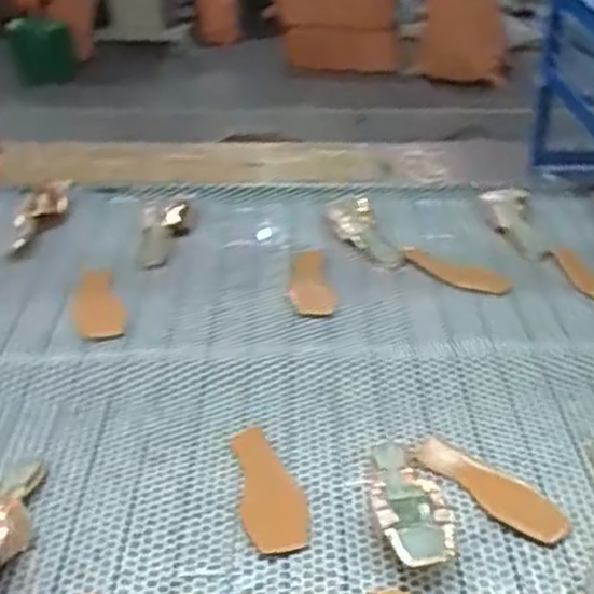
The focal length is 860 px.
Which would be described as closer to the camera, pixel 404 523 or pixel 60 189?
pixel 404 523

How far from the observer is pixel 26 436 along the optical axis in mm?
1208

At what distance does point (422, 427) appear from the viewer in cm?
117.4

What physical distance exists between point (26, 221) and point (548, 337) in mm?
1028

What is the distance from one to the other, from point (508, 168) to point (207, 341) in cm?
78.1

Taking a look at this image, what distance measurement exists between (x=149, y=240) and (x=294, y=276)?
0.30 metres

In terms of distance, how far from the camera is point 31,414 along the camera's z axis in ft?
4.11

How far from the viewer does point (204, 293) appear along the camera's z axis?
1.52 meters

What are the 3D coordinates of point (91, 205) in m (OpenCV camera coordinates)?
(-0.421, -0.185, 1.824)

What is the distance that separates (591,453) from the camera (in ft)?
3.72

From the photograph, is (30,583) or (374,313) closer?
(30,583)

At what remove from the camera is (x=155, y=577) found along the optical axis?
37.85 inches

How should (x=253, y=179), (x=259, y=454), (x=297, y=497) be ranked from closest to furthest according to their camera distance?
(x=297, y=497) < (x=259, y=454) < (x=253, y=179)

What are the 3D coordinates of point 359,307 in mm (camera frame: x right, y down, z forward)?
(107, 19, 1464)

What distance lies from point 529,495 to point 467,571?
0.16 meters

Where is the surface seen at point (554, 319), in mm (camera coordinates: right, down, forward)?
(419, 36, 1372)

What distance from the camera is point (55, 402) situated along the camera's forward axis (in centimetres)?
125.1

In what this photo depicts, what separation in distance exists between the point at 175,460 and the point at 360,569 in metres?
0.32

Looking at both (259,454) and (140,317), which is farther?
(140,317)

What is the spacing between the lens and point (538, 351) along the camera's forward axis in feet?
4.25

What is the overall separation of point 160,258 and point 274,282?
0.23 metres

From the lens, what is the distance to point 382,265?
161.2 cm

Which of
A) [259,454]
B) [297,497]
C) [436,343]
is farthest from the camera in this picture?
[436,343]
